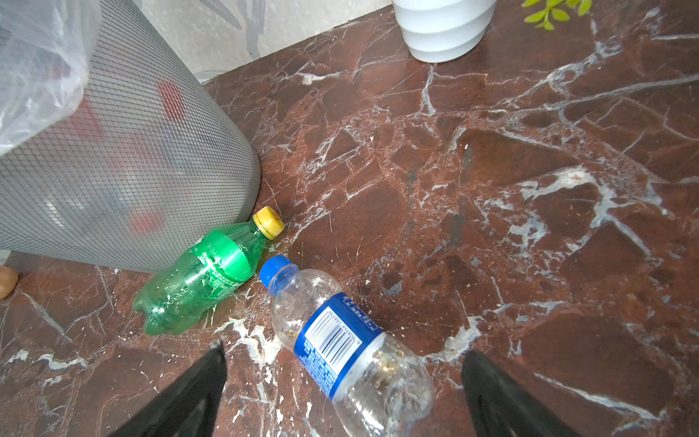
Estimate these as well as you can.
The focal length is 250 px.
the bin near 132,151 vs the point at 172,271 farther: the point at 172,271
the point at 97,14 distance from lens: 14.9 cm
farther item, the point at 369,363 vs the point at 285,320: the point at 285,320
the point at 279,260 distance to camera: 22.0 cm
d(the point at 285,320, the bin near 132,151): 17.7 cm
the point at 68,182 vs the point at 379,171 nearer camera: the point at 68,182
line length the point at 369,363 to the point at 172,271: 20.3 cm
